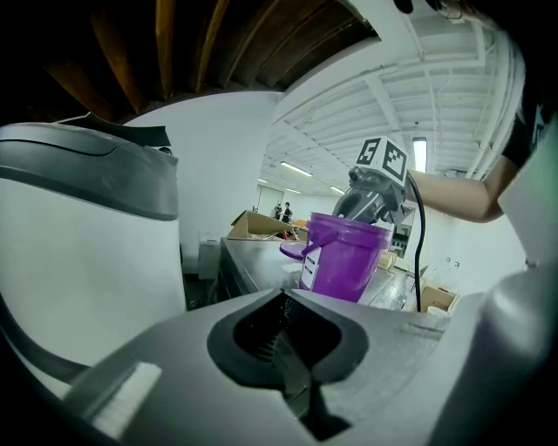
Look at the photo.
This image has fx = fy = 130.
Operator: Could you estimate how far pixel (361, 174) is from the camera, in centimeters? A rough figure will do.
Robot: 21
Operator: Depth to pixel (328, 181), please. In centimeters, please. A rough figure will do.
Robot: 498
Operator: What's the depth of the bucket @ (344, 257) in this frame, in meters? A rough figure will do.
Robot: 0.19
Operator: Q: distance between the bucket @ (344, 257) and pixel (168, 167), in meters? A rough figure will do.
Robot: 0.33
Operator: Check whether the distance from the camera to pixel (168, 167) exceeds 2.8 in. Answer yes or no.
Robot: Yes
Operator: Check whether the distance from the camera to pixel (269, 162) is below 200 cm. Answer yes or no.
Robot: No
